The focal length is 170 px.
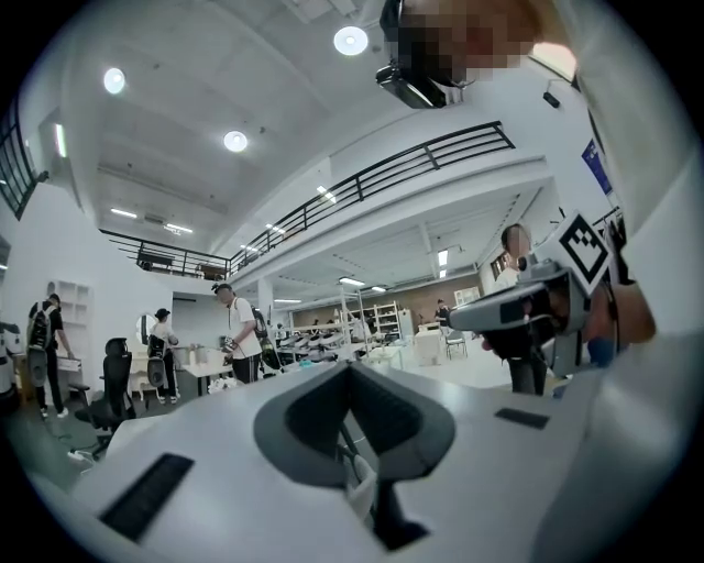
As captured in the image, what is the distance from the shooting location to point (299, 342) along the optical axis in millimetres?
2962

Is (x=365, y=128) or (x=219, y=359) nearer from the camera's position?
(x=219, y=359)

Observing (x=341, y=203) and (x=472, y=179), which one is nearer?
(x=472, y=179)

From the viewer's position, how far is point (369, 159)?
9.160 feet

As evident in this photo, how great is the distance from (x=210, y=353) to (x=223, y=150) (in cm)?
497.4

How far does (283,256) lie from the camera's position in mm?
3173

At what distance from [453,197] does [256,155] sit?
16.278 ft

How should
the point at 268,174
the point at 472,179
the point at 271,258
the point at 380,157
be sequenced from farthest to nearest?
the point at 268,174 → the point at 271,258 → the point at 380,157 → the point at 472,179

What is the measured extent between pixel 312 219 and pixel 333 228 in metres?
1.005

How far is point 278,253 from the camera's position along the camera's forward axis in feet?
10.212

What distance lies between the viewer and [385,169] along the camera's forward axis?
2.449 metres

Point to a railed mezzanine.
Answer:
(374,180)

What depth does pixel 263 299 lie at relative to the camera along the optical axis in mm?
3417

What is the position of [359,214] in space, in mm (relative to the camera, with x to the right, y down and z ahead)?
(123, -954, 2296)

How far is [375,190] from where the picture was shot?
8.314ft

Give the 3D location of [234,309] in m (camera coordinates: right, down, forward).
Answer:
(-1.386, 0.346, 1.737)

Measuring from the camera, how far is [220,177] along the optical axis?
388.1 centimetres

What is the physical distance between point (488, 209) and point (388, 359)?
3264mm
